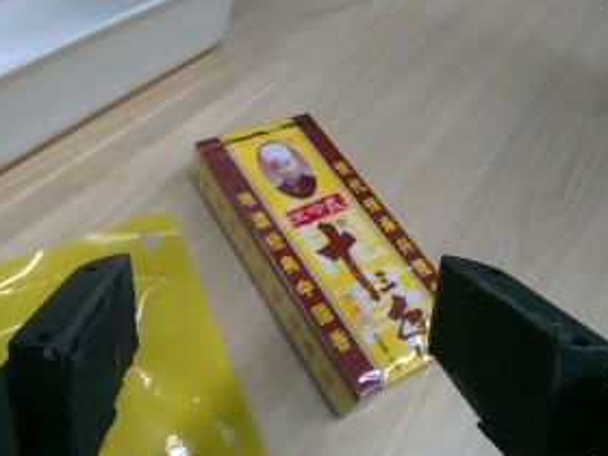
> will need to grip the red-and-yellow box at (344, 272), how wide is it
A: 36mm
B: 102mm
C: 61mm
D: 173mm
C
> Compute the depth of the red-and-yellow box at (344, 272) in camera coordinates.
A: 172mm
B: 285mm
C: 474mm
A
